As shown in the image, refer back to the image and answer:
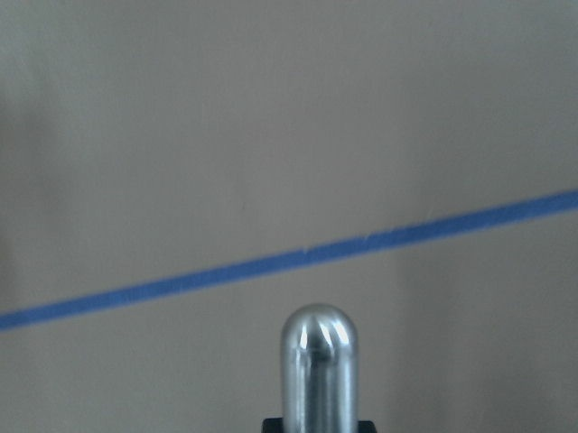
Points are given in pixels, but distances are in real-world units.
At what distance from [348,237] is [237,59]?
0.364 ft

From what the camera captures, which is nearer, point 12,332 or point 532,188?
point 532,188

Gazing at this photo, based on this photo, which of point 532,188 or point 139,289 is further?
point 139,289

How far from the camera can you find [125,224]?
0.766 feet

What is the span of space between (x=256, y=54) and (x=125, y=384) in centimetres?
19.6

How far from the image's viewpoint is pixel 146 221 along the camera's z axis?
0.232 meters

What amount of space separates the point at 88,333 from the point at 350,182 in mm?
170

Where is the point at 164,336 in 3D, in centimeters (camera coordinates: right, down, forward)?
(-6.9, 6.5, 23.3)

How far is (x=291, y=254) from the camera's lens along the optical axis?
225 millimetres

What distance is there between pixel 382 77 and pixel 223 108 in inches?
3.34

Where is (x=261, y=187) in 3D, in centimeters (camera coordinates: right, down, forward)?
(-1.5, -1.7, 22.5)

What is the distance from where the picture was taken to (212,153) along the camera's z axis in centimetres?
22.7

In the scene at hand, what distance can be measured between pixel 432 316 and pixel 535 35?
0.493 feet

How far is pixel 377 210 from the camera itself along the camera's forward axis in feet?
0.720

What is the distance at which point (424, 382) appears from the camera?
0.219 metres

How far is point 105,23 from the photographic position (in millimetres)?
229

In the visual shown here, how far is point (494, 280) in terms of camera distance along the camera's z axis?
215 mm

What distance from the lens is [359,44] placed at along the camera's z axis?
0.217 meters

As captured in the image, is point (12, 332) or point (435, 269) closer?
point (435, 269)

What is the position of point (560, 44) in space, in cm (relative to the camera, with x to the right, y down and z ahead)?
(13.4, -8.7, 20.7)

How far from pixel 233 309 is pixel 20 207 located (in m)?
0.136
